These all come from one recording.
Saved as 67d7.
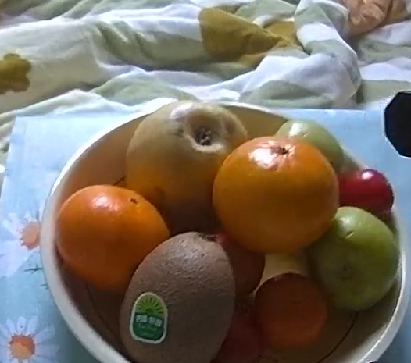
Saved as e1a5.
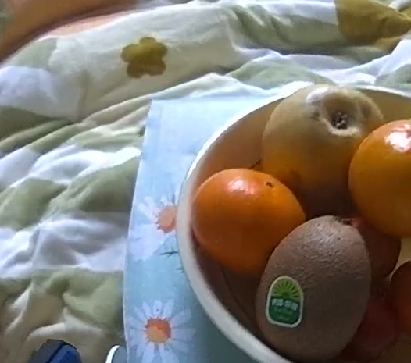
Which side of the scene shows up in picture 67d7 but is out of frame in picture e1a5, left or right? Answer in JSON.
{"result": "right"}
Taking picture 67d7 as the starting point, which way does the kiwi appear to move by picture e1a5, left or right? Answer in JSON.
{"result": "right"}
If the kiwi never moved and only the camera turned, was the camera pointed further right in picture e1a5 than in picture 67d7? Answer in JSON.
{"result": "no"}
